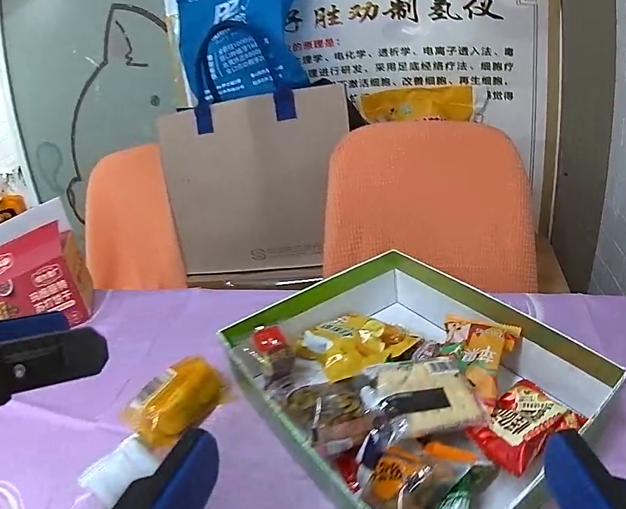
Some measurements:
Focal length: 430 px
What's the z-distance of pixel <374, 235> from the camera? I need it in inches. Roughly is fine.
~29 in
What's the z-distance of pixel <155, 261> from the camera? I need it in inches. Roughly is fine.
~41 in
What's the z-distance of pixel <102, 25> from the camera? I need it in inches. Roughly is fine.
~44 in
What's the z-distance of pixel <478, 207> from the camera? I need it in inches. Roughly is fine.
~27 in
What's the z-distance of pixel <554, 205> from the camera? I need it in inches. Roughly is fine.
~39 in
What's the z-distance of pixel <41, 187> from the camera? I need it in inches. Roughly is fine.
~58 in
